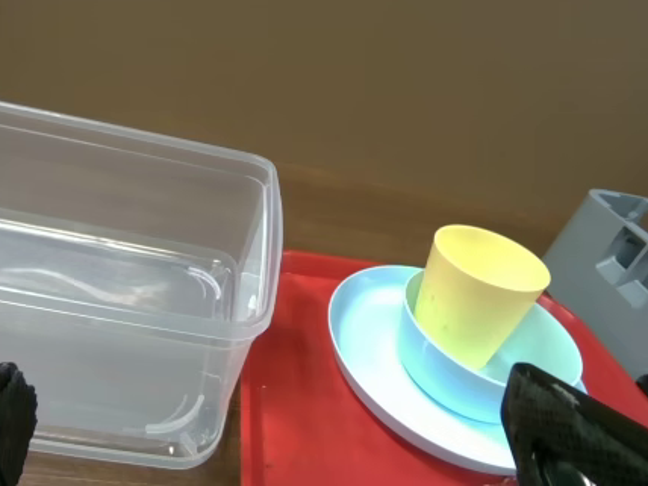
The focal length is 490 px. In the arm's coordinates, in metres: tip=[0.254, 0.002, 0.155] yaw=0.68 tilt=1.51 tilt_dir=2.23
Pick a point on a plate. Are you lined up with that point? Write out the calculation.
Plate: at (374, 350)
Going straight down, the gripper lands: below the image
Offset right in the image ≈ 0.115 m
Offset up in the image ≈ 0.193 m
Image right, in the arm's axes = (cos(yaw), sin(yaw)) = (cos(0.68), sin(0.68)) = (0.778, 0.629)
Image up, in the arm's axes = (-sin(yaw), cos(yaw)) = (-0.629, 0.778)
Move = offset right · image right + offset up · image up = 0.115 · (0.778, 0.629) + 0.193 · (-0.629, 0.778) = (-0.032, 0.222) m
Goal = tip + move = (0.254, 0.002) + (-0.032, 0.222) = (0.222, 0.224) m
Length of the move = √((-0.032)² + 0.222²) = 0.224 m
Lined up (within 0.02 m)? 0.224 ≥ 0.02, so no
